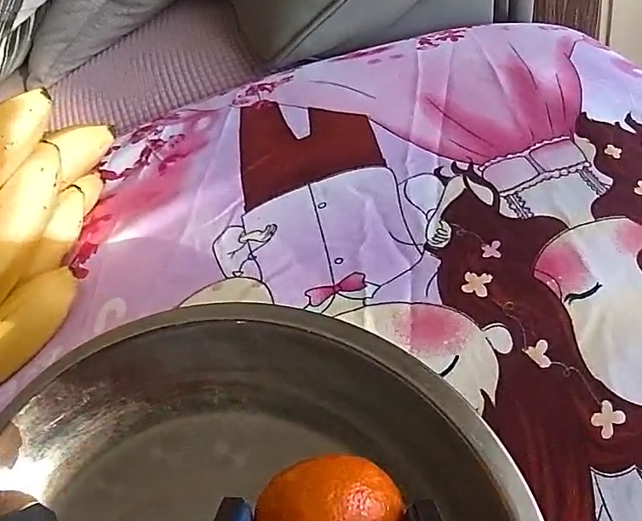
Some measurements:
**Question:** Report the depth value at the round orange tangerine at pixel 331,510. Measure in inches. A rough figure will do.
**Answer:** ~4 inches

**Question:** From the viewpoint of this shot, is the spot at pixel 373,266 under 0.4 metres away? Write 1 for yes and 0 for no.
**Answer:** 1

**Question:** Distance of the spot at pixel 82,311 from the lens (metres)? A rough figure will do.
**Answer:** ~0.26 metres

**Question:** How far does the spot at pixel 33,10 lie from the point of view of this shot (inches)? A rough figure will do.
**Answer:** ~18 inches

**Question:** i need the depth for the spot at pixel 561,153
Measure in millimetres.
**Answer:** ~258 millimetres

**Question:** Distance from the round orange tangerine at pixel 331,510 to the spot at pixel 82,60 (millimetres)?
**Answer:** ~532 millimetres

